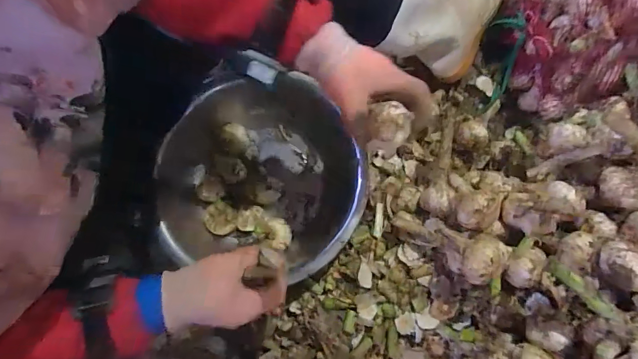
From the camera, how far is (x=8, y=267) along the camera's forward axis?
0.781ft

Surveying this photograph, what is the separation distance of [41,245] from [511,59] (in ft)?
2.338

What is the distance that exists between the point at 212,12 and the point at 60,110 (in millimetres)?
156

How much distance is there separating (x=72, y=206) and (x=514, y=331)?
1.750 feet

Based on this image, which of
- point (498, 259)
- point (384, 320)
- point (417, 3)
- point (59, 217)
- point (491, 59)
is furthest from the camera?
point (491, 59)

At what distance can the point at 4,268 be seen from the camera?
0.235 m

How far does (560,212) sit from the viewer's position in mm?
467

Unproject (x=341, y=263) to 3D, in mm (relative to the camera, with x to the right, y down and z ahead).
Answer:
(33, 123, 555)

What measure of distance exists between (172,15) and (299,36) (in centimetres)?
11.5

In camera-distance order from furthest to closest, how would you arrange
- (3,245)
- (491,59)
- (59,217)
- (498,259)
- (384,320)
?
(491,59) > (384,320) > (498,259) > (59,217) > (3,245)

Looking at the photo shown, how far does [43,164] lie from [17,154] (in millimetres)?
24

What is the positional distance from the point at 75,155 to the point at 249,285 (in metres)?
0.193

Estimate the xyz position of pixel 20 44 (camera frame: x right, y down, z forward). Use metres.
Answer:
(-0.159, -0.072, 0.203)

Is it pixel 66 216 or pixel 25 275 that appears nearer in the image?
pixel 25 275

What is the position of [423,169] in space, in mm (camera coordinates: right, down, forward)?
(175, -16, 635)

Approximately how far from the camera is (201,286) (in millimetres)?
378

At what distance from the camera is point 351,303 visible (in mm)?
539

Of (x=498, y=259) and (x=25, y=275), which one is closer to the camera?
(x=25, y=275)

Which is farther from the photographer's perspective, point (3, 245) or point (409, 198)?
point (409, 198)

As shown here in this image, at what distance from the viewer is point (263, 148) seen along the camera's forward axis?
63.0 centimetres

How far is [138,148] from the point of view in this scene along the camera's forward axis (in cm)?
57.4

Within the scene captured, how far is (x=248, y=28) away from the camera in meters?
0.363

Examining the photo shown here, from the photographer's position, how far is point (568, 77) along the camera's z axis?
585mm
